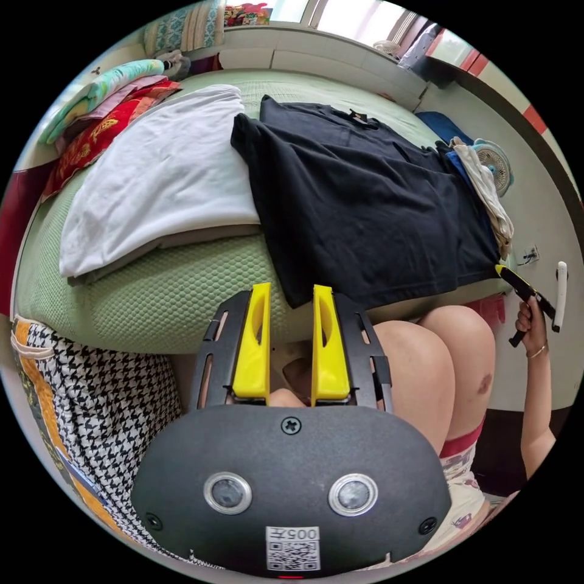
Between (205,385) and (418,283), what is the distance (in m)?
0.26

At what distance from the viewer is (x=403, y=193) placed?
0.748ft

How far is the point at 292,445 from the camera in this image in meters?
0.04

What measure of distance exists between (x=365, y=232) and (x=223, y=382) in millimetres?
213

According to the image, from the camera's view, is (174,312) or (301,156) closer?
(174,312)

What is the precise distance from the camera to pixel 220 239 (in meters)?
0.17

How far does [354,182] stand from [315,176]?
61mm

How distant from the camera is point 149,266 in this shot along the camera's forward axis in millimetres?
146

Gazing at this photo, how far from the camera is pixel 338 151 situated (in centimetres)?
21.6

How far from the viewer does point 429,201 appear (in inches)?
9.59

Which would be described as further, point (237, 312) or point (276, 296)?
point (276, 296)

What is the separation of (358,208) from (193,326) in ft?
0.81

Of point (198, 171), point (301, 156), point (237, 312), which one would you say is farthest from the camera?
point (301, 156)

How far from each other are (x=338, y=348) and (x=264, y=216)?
0.15m

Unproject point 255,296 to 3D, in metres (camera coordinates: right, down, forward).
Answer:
(-0.024, 0.001, 0.106)

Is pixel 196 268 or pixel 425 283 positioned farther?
pixel 425 283

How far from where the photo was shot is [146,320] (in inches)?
5.76

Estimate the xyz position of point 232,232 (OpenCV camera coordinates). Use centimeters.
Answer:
(-6.5, -6.5, 16.4)

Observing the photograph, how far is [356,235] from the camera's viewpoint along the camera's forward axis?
0.635ft

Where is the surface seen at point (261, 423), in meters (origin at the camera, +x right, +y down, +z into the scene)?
(-0.011, 0.042, 0.047)

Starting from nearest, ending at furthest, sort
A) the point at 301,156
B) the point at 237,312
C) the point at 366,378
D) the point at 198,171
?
the point at 366,378
the point at 237,312
the point at 198,171
the point at 301,156

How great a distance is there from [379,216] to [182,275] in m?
0.25

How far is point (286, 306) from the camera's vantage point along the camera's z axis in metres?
0.18
